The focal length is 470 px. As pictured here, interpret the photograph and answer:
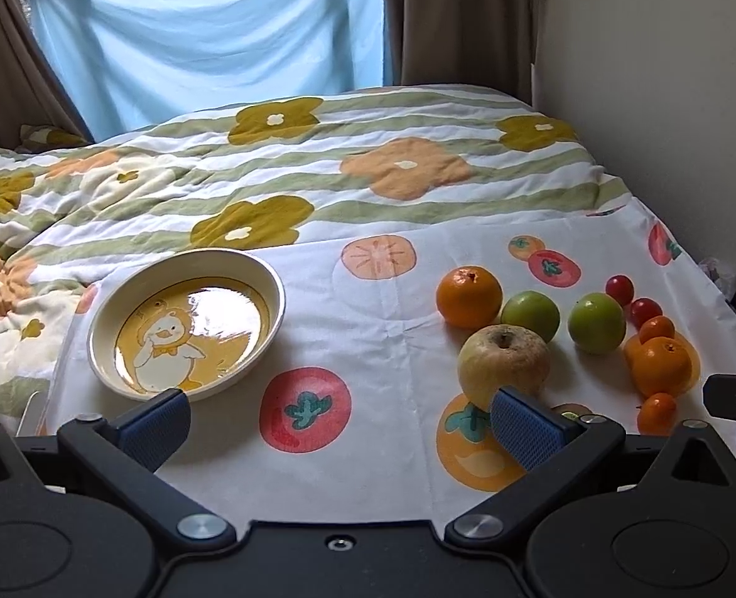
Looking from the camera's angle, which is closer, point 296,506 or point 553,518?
point 553,518

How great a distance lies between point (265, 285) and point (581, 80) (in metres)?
1.23

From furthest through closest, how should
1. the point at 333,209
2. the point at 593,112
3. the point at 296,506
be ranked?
1. the point at 593,112
2. the point at 333,209
3. the point at 296,506

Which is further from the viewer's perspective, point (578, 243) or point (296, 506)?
point (578, 243)

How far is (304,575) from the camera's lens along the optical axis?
0.05 m

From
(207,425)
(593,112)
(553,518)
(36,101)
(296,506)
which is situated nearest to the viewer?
(553,518)

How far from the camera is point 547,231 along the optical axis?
1.728 ft

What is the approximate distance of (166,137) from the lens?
3.993 ft

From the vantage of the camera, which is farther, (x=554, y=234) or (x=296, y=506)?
(x=554, y=234)

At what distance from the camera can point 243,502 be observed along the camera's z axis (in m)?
0.31

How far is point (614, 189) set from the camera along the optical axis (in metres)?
0.86

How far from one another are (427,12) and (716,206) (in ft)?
3.47

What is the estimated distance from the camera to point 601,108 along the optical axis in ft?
3.71

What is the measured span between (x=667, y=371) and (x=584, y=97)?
1.17 meters

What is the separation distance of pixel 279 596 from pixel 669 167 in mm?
1198

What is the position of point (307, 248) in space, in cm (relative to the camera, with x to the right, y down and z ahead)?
(-6.8, -5.6, 52.2)

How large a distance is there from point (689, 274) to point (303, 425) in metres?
0.41

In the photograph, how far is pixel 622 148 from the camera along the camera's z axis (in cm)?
109.6

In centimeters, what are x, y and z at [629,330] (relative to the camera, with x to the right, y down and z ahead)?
(25.6, 3.2, 40.7)

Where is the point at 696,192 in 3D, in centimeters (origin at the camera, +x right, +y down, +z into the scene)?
(75.2, -23.4, 85.3)

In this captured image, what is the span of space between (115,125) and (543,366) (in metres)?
1.75

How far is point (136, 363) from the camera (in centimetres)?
39.8

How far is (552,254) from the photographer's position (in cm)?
49.4
